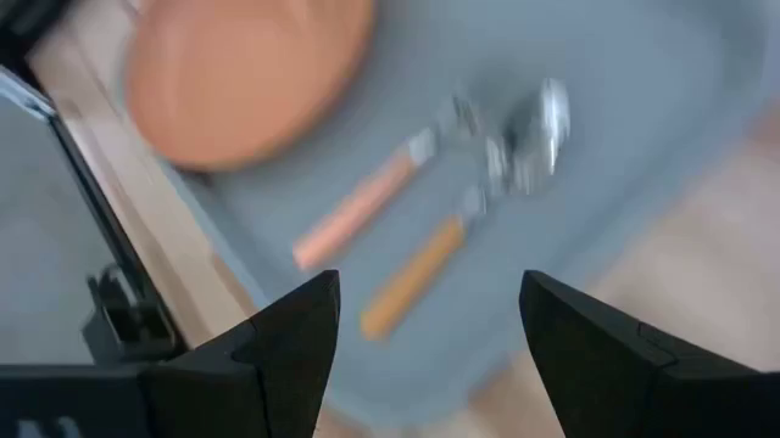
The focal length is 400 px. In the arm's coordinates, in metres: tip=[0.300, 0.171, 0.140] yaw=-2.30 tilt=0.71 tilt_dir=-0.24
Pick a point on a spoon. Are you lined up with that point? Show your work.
Spoon: pixel (489, 194)
Going straight down, the gripper lands at: (499, 308)
Error right in the image ≈ -0.001 m
Error up in the image ≈ 0.075 m
Image right, in the arm's axes = (cos(yaw), sin(yaw)) = (cos(-2.30), sin(-2.30)) = (-0.666, -0.746)
Image up, in the arm's axes = (-sin(yaw), cos(yaw)) = (0.746, -0.666)
Move = error right * image right + error up * image up = -0.001 * (-0.666, -0.746) + 0.075 * (0.746, -0.666) = (0.057, -0.049) m
Target = tip + move = (0.300, 0.171) + (0.057, -0.049) = (0.357, 0.122) m
Distance to move = sqrt(0.057^2 + (-0.049)^2) = 0.075 m
Lined up (within 0.02 m)? 0.075 >= 0.02, so no
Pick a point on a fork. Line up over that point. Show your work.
Fork: pixel (365, 208)
Going straight down, the gripper lands at: (499, 308)
Error right in the image ≈ -0.089 m
Error up in the image ≈ 0.072 m
Image right, in the arm's axes = (cos(yaw), sin(yaw)) = (cos(-2.30), sin(-2.30)) = (-0.666, -0.746)
Image up, in the arm's axes = (-sin(yaw), cos(yaw)) = (0.746, -0.666)
Move = error right * image right + error up * image up = -0.089 * (-0.666, -0.746) + 0.072 * (0.746, -0.666) = (0.113, 0.018) m
Target = tip + move = (0.300, 0.171) + (0.113, 0.018) = (0.413, 0.189) m
Distance to move = sqrt(0.113^2 + 0.018^2) = 0.114 m
Already lined up (within 0.02 m)? 0.114 >= 0.02, so no
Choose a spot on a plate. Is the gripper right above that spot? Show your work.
Plate: pixel (244, 73)
Going straight down, the gripper lands at: (499, 308)
Error right in the image ≈ -0.211 m
Error up in the image ≈ 0.212 m
Image right, in the arm's axes = (cos(yaw), sin(yaw)) = (cos(-2.30), sin(-2.30)) = (-0.666, -0.746)
Image up, in the arm's axes = (-sin(yaw), cos(yaw)) = (0.746, -0.666)
Move = error right * image right + error up * image up = -0.211 * (-0.666, -0.746) + 0.212 * (0.746, -0.666) = (0.299, 0.016) m
Target = tip + move = (0.300, 0.171) + (0.299, 0.016) = (0.599, 0.187) m
Distance to move = sqrt(0.299^2 + 0.016^2) = 0.299 m
Lined up (within 0.02 m)? 0.299 >= 0.02, so no
